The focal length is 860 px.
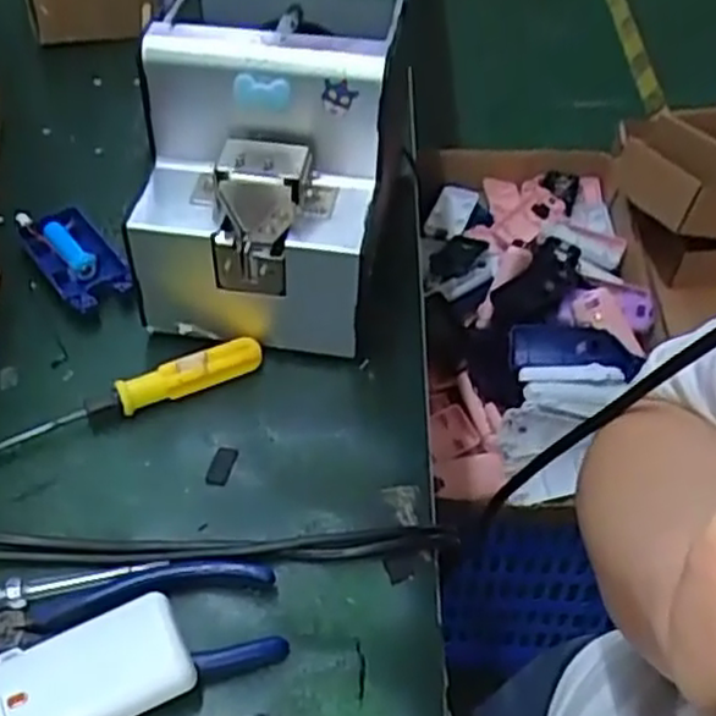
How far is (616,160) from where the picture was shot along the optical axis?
1087 mm

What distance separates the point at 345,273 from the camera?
44.1 cm

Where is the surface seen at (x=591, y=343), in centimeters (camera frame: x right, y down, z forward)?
(22.8, -1.2, 86.8)

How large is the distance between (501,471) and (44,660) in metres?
0.531

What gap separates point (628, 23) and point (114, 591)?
2376 millimetres

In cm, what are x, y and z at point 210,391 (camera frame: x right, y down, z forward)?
(-8.1, 1.9, 47.0)

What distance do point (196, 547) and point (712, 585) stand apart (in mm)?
281

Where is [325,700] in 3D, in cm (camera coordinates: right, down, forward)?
(-1.3, 14.5, 35.2)

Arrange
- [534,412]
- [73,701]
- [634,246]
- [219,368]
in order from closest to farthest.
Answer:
[73,701], [219,368], [534,412], [634,246]

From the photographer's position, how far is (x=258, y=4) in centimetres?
50.3

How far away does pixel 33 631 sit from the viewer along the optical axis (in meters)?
0.361

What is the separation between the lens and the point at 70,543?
0.397 m

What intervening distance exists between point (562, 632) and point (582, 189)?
552 mm

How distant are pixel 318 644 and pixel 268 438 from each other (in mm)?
119

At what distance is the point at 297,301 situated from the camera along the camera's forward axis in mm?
461

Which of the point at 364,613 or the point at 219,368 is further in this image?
the point at 219,368

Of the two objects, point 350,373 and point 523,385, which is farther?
point 523,385

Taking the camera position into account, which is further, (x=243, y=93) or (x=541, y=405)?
(x=541, y=405)

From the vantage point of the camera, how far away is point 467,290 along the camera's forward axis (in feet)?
3.151

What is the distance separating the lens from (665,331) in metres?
0.923

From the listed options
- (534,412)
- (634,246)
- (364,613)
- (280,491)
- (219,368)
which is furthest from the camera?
(634,246)

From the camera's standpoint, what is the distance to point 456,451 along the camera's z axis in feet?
2.732

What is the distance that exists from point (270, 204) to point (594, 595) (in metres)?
0.740
